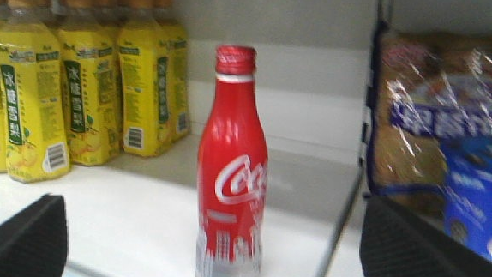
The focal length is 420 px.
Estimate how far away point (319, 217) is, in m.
0.438
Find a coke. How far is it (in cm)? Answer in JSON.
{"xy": [231, 168], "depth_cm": 28.5}
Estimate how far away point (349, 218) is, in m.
0.437
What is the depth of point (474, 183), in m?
0.297
